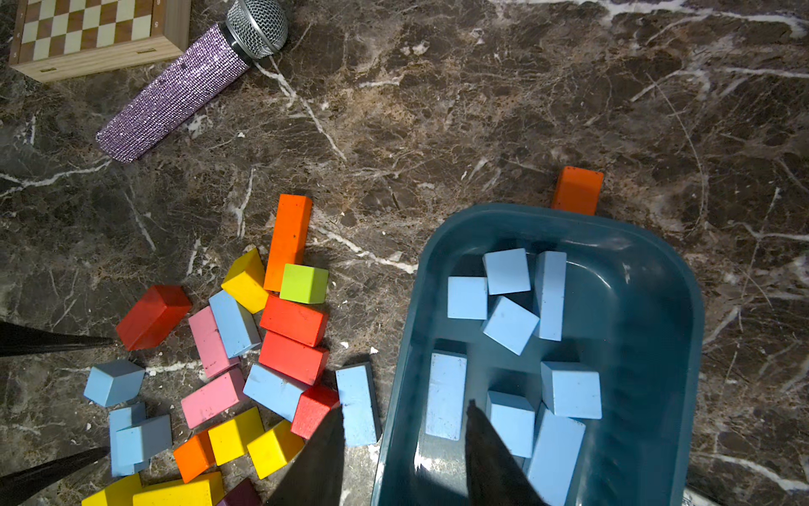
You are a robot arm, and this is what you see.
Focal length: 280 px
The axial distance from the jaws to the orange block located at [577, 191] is 16.5 cm.
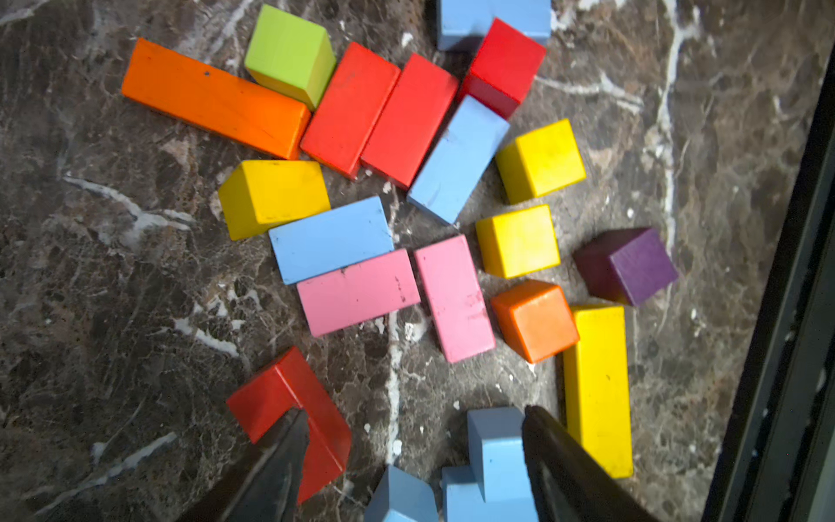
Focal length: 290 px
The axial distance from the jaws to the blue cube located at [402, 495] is 2.0 cm.
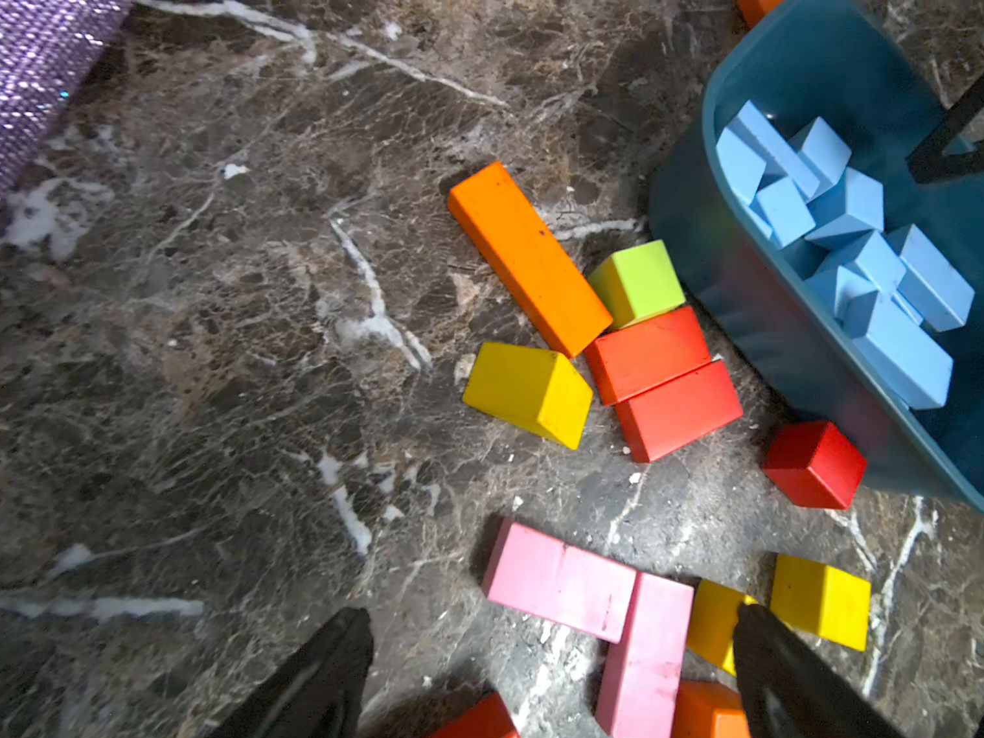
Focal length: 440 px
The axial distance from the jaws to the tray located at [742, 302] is 13.5 cm.
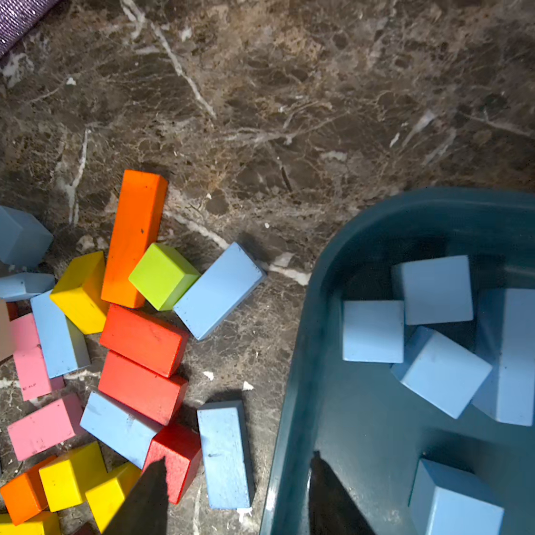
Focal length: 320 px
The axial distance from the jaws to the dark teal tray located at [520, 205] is 6.1 cm.
